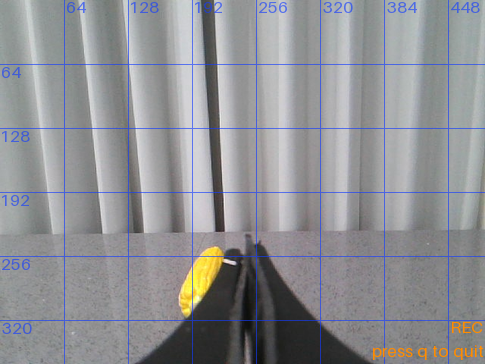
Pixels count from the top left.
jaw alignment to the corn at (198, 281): 57 mm to the left, then 223 mm down
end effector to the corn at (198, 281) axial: 296 mm
